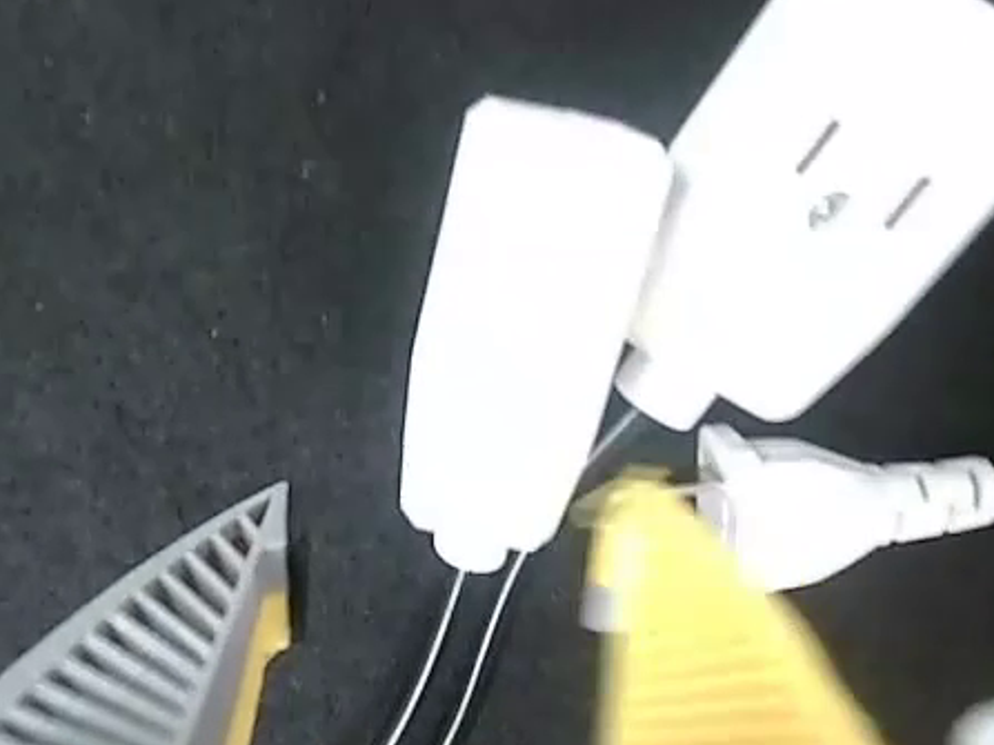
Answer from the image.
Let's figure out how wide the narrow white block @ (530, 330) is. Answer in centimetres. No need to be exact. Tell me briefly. To grasp the narrow white block @ (530, 330), the gripper must open about 2 cm.
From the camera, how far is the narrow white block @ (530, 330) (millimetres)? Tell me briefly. The distance from the camera to the narrow white block @ (530, 330) is 110 mm.
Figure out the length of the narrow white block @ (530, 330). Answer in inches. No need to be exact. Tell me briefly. The true length of the narrow white block @ (530, 330), not its pixel size, is 2 in.
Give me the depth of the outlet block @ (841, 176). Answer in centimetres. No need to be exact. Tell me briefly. Measured from the camera, the outlet block @ (841, 176) is 11 cm away.
